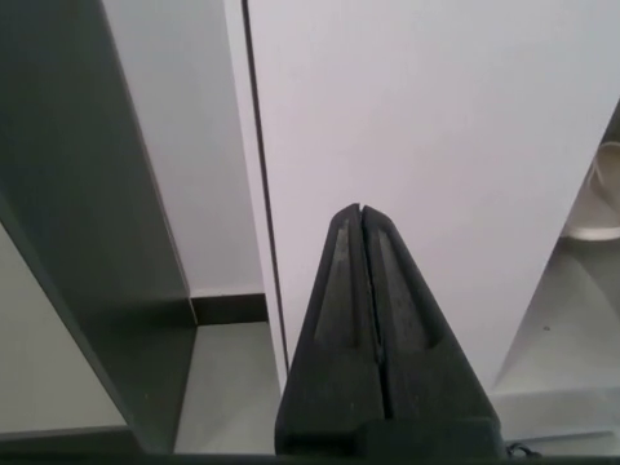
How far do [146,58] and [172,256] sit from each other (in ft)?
0.91

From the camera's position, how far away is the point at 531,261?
0.36 meters

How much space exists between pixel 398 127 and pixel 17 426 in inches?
20.36

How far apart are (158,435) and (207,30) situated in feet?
1.65

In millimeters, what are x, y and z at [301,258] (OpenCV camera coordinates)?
(-7, 21, 341)

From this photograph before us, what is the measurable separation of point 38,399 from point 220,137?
35.5 cm

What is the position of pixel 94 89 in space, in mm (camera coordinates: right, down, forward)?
(-212, -141, 430)

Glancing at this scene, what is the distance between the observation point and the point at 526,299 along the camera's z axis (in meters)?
0.40

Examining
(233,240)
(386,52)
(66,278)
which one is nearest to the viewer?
(386,52)

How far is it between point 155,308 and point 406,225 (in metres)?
0.38

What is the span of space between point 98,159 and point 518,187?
0.38 m

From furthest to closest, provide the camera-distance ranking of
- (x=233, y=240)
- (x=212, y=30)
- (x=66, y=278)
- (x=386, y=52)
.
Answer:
1. (x=233, y=240)
2. (x=212, y=30)
3. (x=66, y=278)
4. (x=386, y=52)

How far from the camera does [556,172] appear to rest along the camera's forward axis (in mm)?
309

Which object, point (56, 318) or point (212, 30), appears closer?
point (56, 318)

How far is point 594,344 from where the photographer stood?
552 millimetres

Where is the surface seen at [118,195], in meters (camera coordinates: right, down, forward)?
(-0.207, -0.040, 0.469)

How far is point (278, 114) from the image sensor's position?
0.27m

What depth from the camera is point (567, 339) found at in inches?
22.08

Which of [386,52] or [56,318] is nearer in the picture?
[386,52]

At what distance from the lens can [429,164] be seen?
0.30 m

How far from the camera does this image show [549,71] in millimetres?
261

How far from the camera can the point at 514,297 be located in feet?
1.29

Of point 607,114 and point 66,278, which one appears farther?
point 66,278
